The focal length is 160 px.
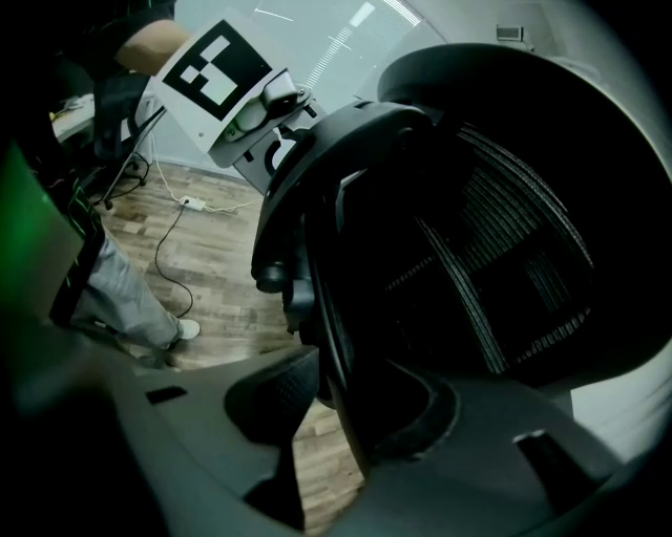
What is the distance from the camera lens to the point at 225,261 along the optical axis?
100.2cm

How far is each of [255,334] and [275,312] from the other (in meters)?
0.200

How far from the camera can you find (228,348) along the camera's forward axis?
750 mm

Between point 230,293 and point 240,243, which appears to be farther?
point 240,243

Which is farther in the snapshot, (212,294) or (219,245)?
(219,245)

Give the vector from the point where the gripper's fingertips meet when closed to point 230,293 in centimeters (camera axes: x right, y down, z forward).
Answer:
(-71.2, 11.6, 81.1)

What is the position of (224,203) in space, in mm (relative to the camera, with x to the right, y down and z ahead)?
(-1091, -601, 1247)

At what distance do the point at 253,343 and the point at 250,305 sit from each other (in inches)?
9.66

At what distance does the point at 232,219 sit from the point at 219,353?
108.1 cm

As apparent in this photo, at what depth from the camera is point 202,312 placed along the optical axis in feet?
2.498

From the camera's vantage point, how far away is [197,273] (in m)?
0.849

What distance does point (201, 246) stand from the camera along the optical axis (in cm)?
94.0

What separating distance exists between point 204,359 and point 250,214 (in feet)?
4.095

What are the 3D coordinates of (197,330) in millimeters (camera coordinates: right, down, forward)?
(-808, 362, 690)

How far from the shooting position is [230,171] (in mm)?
1460

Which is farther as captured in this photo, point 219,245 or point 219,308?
point 219,245

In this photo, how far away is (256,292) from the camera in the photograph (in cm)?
102.3

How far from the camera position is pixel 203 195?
1.150 m

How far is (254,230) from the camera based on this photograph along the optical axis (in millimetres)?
1298

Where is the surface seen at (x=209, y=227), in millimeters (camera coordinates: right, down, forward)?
(-1054, -328, 1053)

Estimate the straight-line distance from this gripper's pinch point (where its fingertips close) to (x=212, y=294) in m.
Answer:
1.098

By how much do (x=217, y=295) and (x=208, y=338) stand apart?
27.5cm

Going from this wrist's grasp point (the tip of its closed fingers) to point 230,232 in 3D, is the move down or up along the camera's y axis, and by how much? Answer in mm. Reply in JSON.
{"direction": "up", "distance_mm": 344}

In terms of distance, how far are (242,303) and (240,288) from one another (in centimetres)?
10.5
